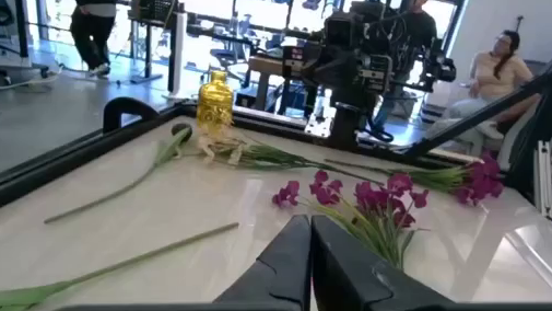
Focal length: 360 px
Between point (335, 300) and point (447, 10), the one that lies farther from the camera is point (447, 10).
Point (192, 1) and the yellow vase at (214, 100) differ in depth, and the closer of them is the yellow vase at (214, 100).
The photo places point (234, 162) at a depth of five hundred seventy-four millimetres.
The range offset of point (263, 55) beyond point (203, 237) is one thousand seven hundred forty millimetres.
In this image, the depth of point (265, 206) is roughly four hundred seventy millimetres.
